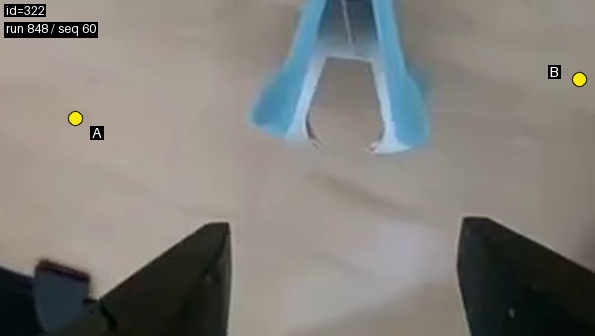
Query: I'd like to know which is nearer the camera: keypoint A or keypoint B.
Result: keypoint B
